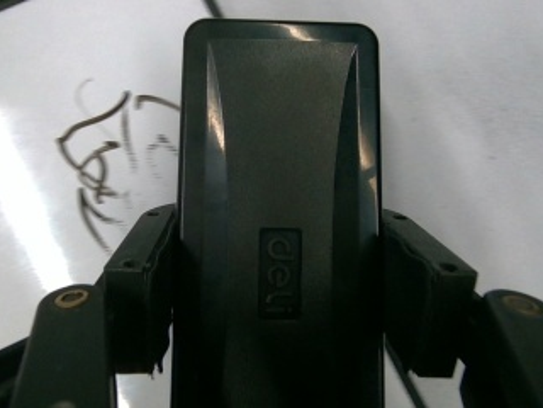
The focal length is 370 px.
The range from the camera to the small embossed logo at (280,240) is 7.7 cm.
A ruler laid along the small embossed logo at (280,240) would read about 1.8 cm.
